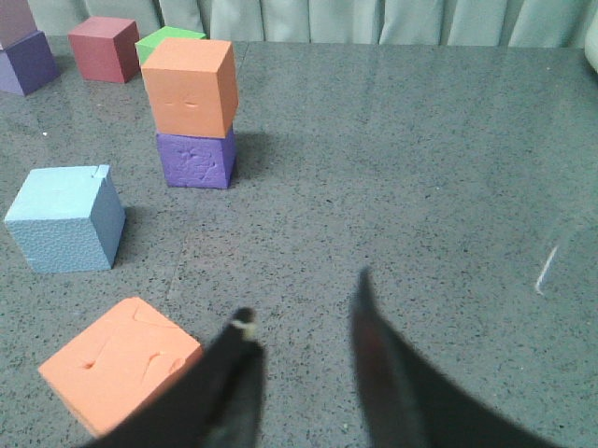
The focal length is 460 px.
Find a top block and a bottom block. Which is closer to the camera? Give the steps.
Top block: at (190, 79), depth ≈ 36.6 cm
Bottom block: at (200, 162), depth ≈ 42.3 cm
Depths: 36.6 < 42.3
Closer to the camera: top block
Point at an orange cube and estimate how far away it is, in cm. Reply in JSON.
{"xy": [134, 352], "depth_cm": 25.1}
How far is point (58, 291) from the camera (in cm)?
35.6
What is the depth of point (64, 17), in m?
0.693
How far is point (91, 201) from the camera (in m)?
0.344
